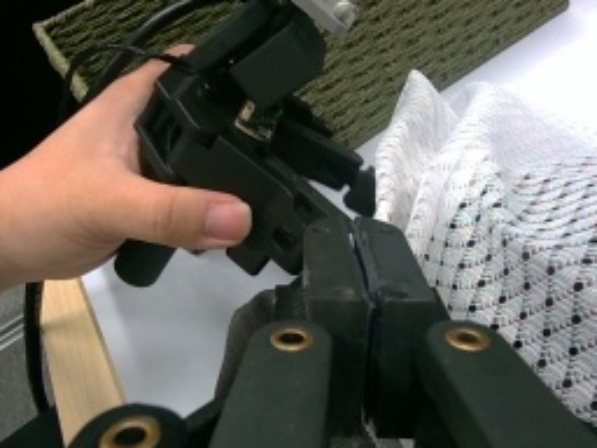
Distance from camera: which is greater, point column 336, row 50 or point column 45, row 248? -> Point column 336, row 50.
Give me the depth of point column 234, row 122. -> Around 18.6 cm.
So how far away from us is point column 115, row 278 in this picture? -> Around 36.2 cm.
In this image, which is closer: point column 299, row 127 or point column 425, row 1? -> Point column 299, row 127.
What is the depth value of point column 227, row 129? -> Around 18.2 cm.
